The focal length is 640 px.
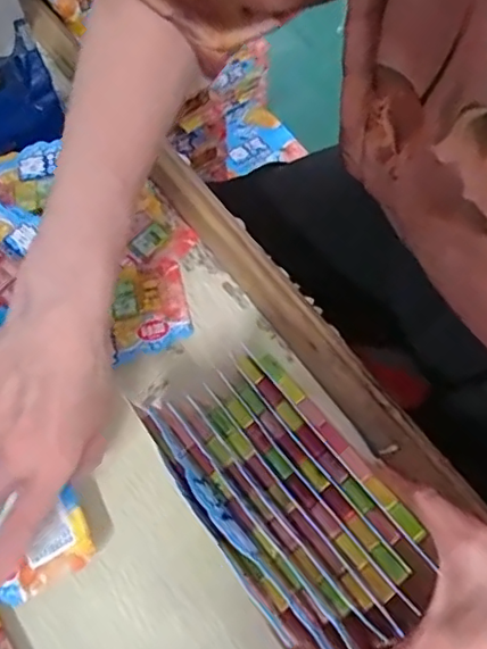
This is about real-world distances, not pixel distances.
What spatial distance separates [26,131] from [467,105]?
0.347 meters

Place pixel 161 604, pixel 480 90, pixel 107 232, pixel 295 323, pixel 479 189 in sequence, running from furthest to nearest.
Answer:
1. pixel 295 323
2. pixel 161 604
3. pixel 107 232
4. pixel 479 189
5. pixel 480 90

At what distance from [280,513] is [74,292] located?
0.500 ft

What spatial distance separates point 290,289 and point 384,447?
0.371 ft

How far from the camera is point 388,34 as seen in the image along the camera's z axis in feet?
0.912

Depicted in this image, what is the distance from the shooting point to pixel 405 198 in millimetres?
327

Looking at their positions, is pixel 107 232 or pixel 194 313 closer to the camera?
pixel 107 232

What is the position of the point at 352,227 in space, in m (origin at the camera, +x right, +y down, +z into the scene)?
(0.086, -0.081, 0.534)

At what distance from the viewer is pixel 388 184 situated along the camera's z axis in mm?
337

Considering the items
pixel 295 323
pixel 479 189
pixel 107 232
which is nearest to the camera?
pixel 479 189

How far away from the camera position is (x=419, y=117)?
283 millimetres

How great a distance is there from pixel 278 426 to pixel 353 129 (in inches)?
6.58

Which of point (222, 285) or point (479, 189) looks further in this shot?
point (222, 285)

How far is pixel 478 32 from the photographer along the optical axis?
0.231 meters

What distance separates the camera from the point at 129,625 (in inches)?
14.17

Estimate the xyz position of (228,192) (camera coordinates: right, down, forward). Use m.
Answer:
(-0.015, -0.119, 0.564)

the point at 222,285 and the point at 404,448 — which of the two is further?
the point at 222,285

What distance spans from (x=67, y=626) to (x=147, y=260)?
228 mm

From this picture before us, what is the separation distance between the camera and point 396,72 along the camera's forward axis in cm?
28.5

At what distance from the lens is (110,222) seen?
0.333 metres

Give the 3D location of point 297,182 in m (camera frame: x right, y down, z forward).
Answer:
(0.045, -0.125, 0.558)

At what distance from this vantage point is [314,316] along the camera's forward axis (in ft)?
1.387

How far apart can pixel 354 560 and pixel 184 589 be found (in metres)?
0.101
